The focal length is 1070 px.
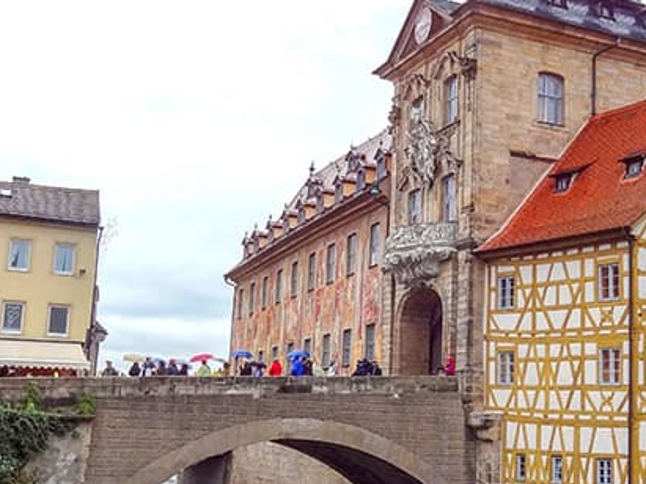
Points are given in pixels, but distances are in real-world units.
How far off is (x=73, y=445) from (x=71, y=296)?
19863 mm

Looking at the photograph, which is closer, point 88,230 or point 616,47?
point 616,47

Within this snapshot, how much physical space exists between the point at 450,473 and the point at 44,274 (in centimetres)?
1992

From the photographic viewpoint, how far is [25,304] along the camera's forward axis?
39902 mm

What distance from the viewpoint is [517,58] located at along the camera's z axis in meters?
28.6

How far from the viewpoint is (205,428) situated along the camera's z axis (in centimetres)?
2316

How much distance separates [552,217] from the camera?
2618 centimetres

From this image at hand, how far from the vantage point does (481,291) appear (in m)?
27.4

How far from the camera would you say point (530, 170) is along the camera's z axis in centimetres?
2843

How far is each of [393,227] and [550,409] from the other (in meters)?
8.33

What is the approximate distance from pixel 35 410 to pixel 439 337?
14279 millimetres

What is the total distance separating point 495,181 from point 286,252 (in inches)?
836

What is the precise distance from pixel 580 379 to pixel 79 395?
36.0ft

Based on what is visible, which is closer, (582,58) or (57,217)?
(582,58)

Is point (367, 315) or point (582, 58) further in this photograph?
point (367, 315)

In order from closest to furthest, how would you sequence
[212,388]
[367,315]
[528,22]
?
[212,388], [528,22], [367,315]

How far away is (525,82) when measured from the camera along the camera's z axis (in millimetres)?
28682

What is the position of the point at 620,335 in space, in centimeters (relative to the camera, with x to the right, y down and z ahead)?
(655, 207, 2333)

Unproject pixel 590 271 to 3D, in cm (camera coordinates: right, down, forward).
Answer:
(613, 67, 2429)

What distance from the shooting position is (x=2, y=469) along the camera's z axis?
1927 centimetres

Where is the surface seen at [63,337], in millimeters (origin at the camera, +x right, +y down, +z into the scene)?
(-9471, 3476, 40214)

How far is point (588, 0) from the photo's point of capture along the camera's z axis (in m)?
31.1

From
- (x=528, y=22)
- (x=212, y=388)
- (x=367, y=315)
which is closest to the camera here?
(x=212, y=388)
